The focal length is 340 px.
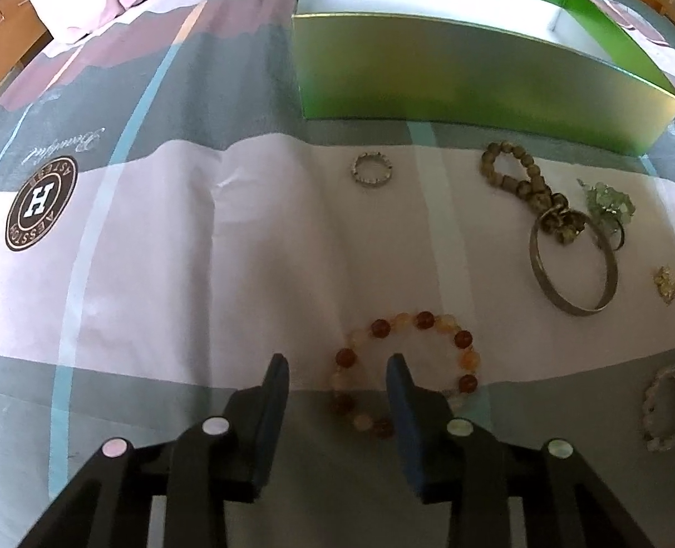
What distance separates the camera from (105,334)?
141mm

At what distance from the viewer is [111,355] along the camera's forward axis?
13.6cm

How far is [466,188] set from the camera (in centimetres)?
17.1

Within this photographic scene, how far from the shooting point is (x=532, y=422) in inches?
4.84

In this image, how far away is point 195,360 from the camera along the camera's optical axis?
136mm

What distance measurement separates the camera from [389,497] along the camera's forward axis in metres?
0.114

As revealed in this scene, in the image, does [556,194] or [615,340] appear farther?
[556,194]

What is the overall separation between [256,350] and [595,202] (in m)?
0.206

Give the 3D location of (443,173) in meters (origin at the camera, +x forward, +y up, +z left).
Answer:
(0.175, 0.055, -0.058)

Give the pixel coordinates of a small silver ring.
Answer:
(371, 170)

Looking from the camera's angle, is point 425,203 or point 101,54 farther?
point 101,54

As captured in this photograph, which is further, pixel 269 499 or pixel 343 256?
pixel 343 256

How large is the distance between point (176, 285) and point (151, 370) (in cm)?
4.2

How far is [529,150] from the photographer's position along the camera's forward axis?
0.184 m

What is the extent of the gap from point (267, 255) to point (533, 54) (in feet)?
0.576

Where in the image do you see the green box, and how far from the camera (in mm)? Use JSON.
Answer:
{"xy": [475, 72], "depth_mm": 152}

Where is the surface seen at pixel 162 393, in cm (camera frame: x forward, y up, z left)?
(13.0, -5.2, 7.7)

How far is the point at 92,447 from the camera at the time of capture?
118 mm

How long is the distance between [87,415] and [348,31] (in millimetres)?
226
